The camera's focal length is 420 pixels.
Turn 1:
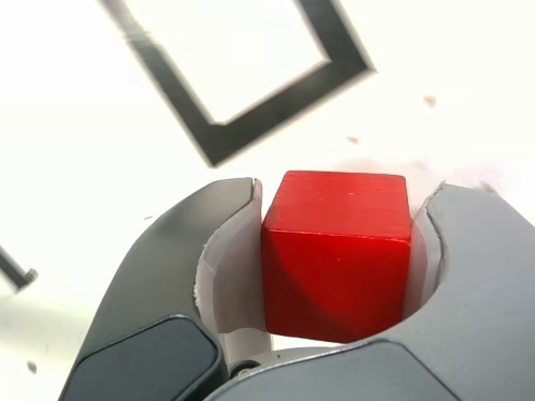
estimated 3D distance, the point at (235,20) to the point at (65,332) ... 10.0 inches
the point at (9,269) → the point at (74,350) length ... 3.1 inches
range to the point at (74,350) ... 12.4 inches
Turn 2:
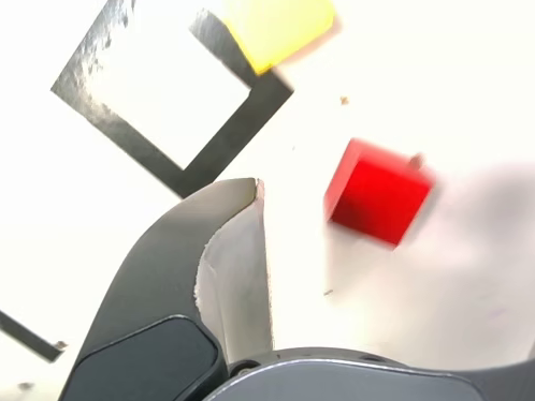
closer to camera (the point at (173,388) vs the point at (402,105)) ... the point at (173,388)
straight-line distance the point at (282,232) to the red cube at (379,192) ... 2.9 inches
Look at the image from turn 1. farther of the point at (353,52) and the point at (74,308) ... the point at (74,308)
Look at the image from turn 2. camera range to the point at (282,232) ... 10.5 inches
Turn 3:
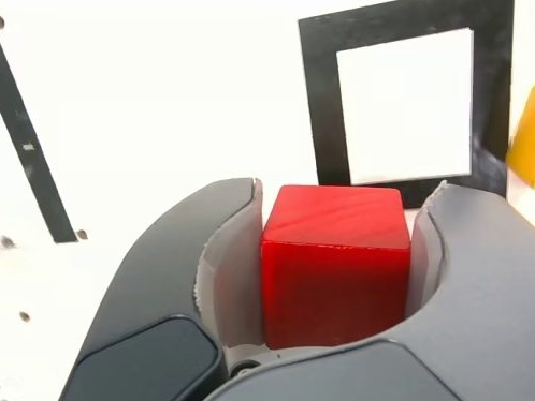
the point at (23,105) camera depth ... 10.0 inches
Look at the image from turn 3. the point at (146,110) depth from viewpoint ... 9.5 inches
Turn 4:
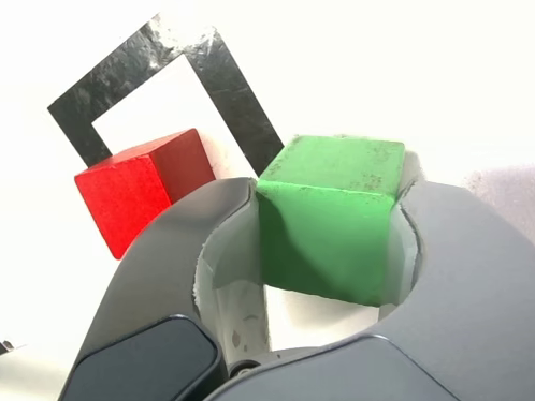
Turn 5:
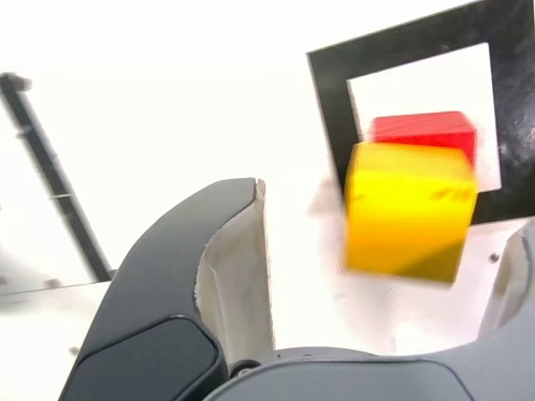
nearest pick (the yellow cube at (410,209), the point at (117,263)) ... the yellow cube at (410,209)
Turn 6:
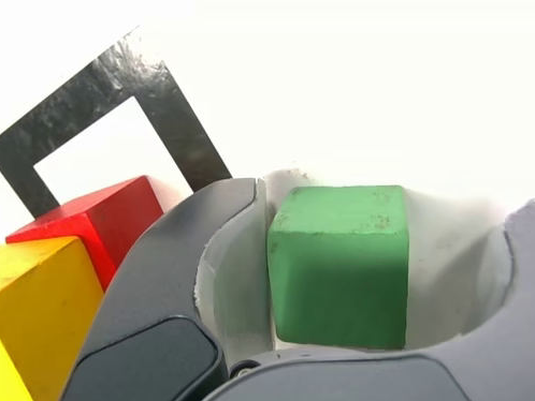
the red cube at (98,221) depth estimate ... 5.3 inches
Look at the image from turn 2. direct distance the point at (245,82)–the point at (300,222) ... 3.5 inches
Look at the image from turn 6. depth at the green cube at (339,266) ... 4.3 inches
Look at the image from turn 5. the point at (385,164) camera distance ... 6.0 inches
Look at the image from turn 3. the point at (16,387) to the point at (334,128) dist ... 14.0 inches
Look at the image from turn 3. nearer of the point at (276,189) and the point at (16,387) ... the point at (276,189)
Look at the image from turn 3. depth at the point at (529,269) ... 2.9 inches
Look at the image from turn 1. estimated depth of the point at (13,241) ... 11.0 inches
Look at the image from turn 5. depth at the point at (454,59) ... 7.6 inches
